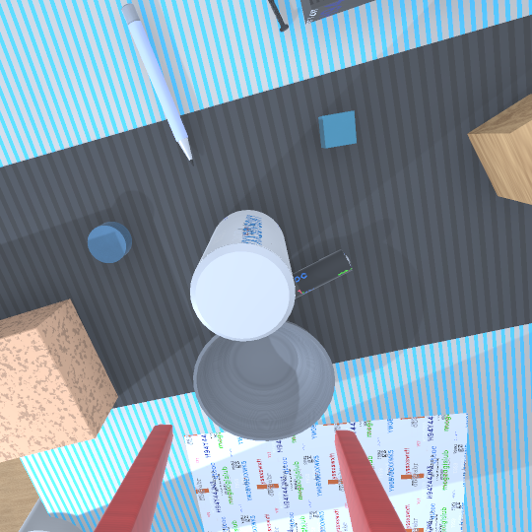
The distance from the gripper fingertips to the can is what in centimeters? ~12.0 cm
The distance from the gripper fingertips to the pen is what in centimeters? ~28.0 cm
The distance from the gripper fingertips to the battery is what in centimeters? ~22.9 cm
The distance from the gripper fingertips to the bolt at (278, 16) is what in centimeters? ~29.8 cm
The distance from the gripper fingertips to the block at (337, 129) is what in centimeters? ~24.6 cm
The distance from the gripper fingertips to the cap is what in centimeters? ~25.9 cm
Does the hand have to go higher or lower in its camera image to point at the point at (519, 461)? down
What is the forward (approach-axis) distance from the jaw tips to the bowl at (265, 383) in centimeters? ~24.1 cm
